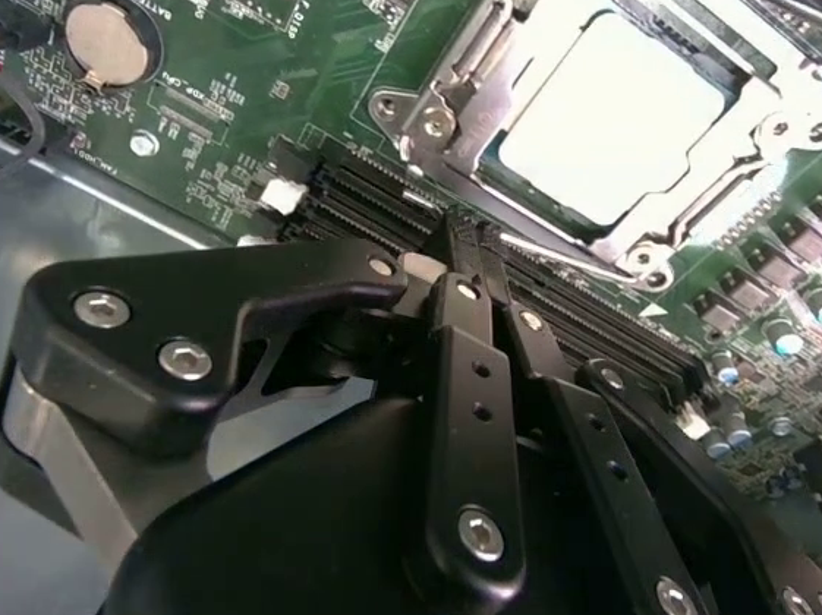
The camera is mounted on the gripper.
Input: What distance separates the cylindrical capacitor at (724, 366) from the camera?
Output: Looks like 0.183 m.
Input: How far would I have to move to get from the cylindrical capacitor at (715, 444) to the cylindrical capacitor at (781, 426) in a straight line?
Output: roughly 0.024 m
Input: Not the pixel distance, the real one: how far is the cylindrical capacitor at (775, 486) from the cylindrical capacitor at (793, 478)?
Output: Straight line: 0.008 m.
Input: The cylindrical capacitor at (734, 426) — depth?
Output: Roughly 0.200 m.
